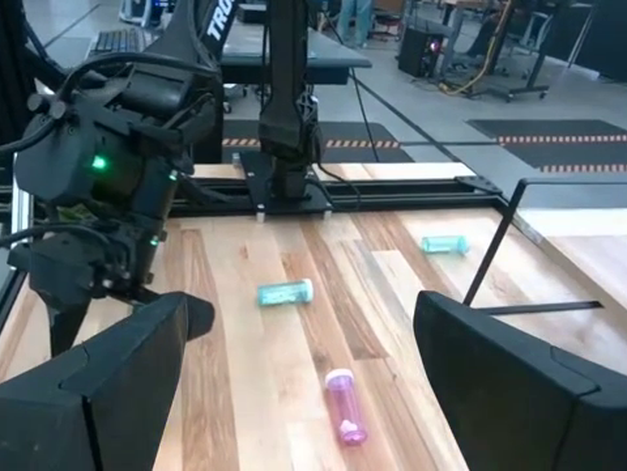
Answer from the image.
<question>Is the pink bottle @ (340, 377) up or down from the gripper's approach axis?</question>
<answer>You'd move down.</answer>
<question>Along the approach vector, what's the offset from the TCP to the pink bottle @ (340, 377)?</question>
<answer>0.231 m along the approach axis.</answer>
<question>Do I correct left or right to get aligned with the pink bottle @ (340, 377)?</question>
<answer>Right, that's it.</answer>
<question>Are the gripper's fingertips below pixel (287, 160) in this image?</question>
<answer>Yes.</answer>
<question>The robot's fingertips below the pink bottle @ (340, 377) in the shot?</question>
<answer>No.</answer>
